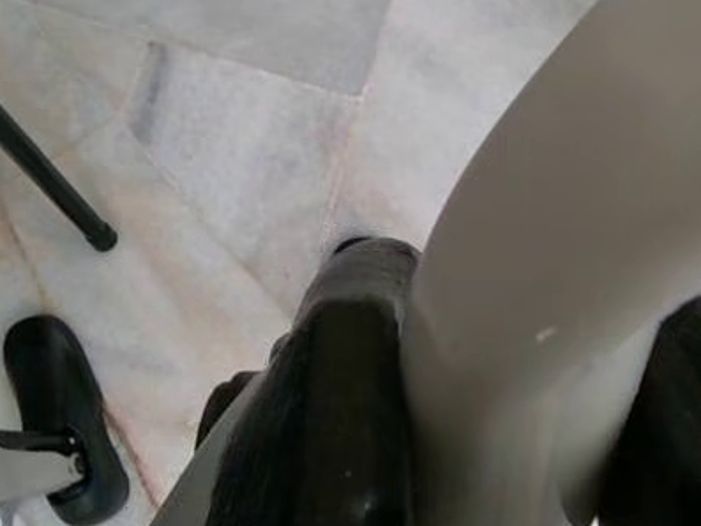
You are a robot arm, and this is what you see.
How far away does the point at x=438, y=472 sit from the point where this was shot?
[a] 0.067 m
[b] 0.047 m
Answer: a
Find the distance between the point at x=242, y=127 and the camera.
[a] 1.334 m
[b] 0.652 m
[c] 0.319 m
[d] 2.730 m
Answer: b
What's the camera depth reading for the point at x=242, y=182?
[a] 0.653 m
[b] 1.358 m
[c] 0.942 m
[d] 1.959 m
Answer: a
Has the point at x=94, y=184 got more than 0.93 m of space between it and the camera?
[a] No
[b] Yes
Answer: a
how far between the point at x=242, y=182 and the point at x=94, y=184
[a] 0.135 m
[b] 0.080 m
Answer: a
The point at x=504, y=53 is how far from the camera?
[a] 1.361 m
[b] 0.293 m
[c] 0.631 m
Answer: c
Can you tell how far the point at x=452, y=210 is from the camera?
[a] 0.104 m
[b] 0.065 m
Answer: b
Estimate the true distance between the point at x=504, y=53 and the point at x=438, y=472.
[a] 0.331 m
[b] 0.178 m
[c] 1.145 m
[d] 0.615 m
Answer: d
